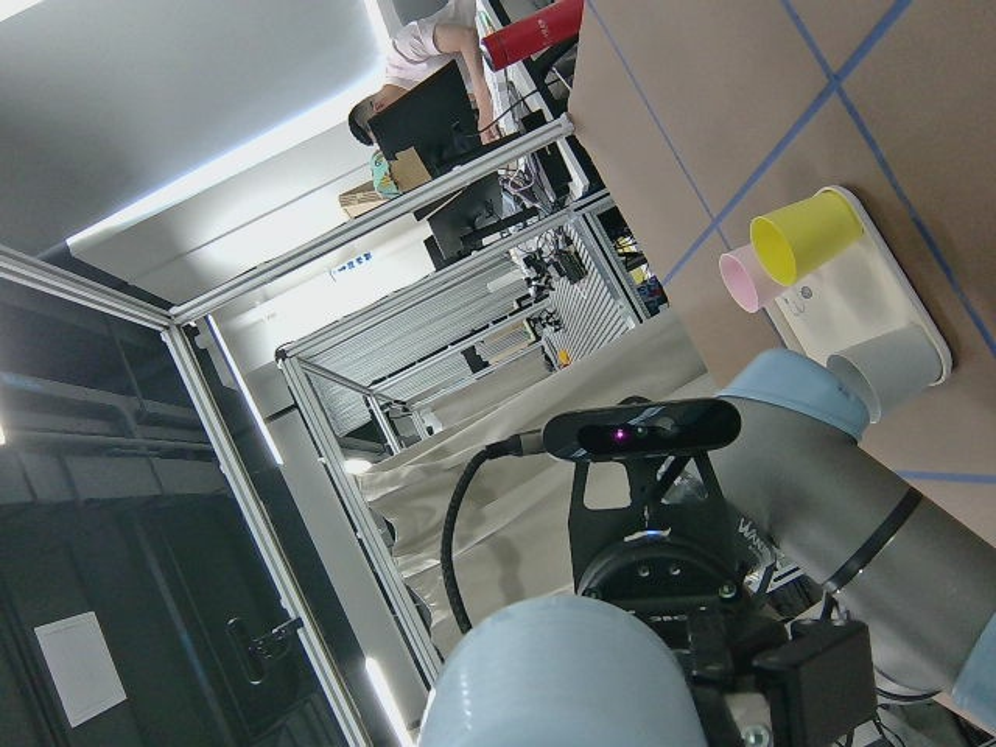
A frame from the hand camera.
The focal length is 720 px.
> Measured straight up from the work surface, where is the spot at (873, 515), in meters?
0.225
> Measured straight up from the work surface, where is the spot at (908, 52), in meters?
0.000
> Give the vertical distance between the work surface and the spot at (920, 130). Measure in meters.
0.000
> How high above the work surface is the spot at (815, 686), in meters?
0.340
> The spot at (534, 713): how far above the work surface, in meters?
0.422
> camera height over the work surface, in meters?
0.390
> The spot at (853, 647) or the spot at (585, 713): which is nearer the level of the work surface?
spot at (853, 647)
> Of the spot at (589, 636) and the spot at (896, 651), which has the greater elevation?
spot at (589, 636)
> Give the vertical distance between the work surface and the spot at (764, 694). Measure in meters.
0.356
